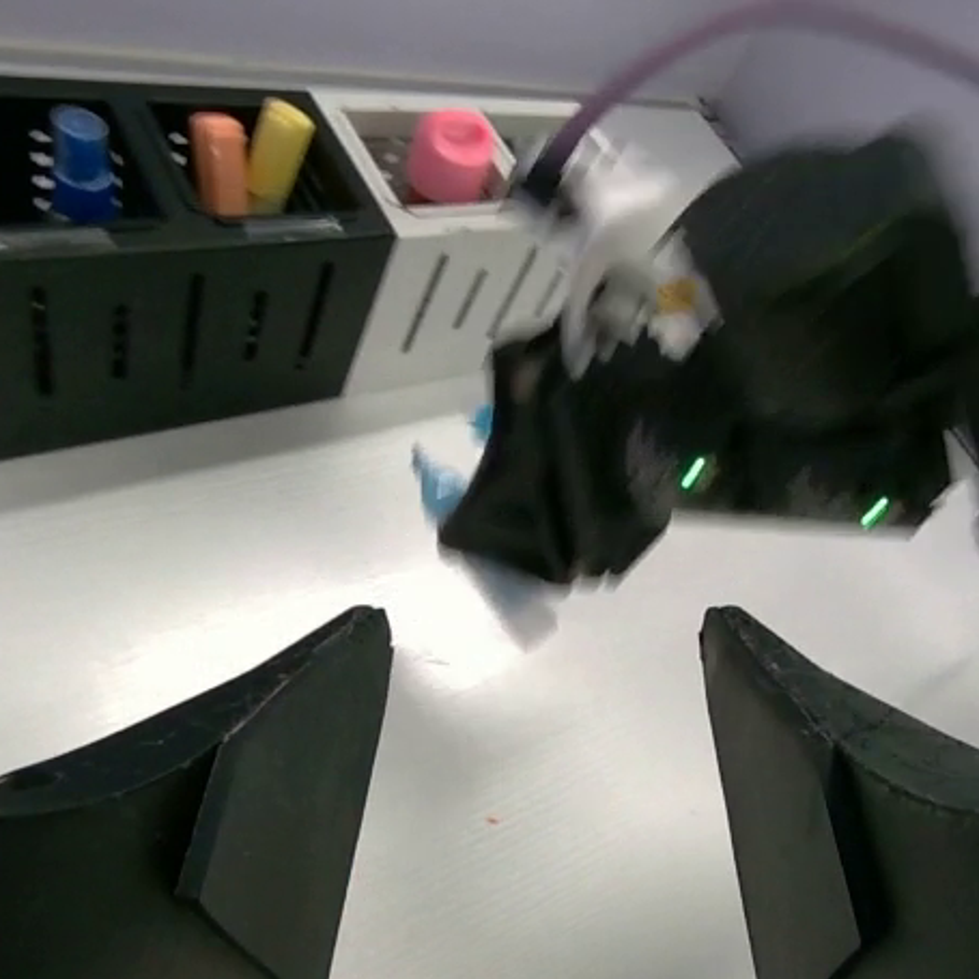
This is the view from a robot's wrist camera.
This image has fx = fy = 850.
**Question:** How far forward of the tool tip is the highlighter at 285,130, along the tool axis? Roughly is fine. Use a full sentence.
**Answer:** The fingertips would draw even with the highlighter at 285,130 after a forward move of 324 mm.

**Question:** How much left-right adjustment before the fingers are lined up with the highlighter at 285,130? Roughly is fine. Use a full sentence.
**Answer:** The lateral move that lines the hand up with the highlighter at 285,130 is 134 mm left.

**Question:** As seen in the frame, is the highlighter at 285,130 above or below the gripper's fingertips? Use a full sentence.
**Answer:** The highlighter at 285,130 appears above the gripper's fingertips in the frame.

